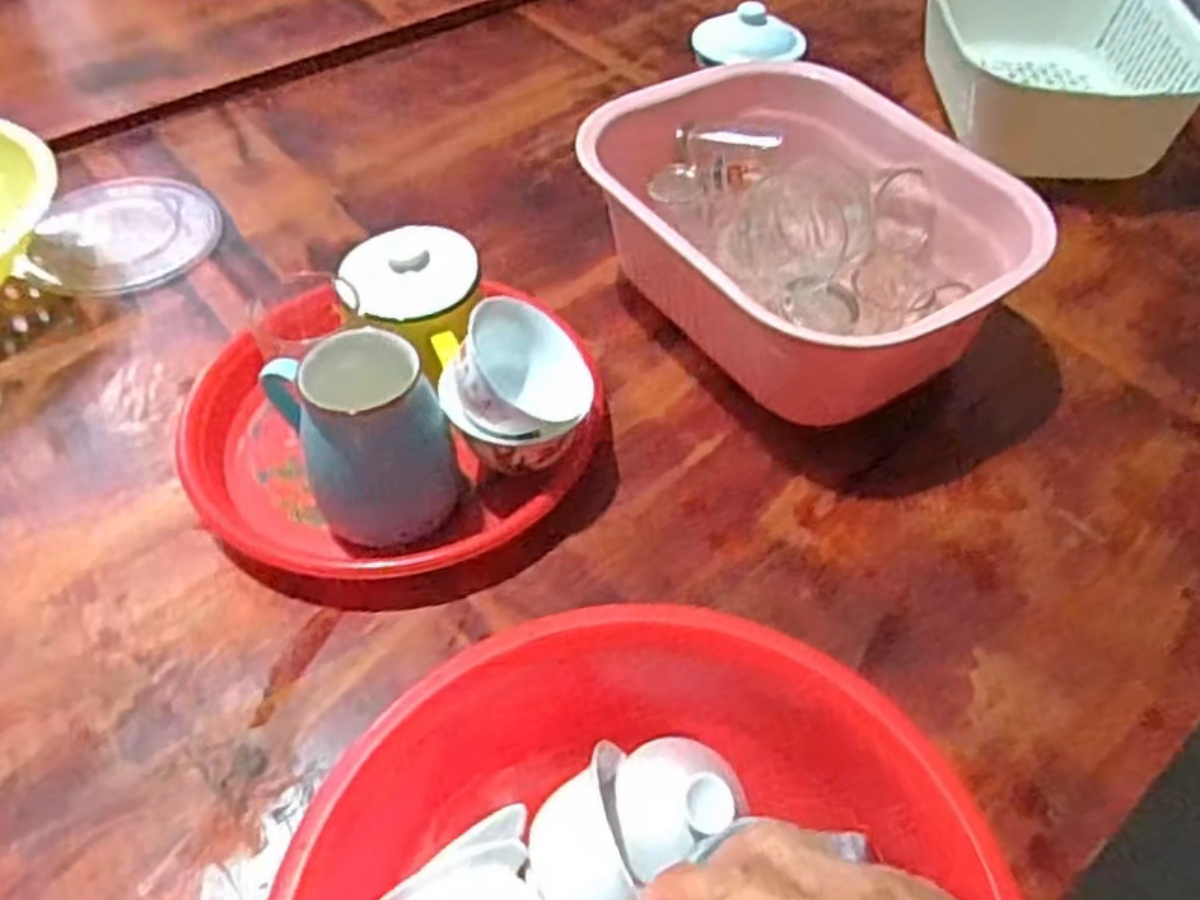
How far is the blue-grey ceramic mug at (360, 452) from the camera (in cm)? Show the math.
Edge pixels: (324, 336), (420, 542)
Physical span: about 12.8 cm
Span in the image = sqrt((420 - 324)^2 + (542 - 336)^2) = 227 px
Focal length: about 960 px
Distance = focal length * physical span / span in the image = 960 * 12.8 / 227 = 54.1 cm
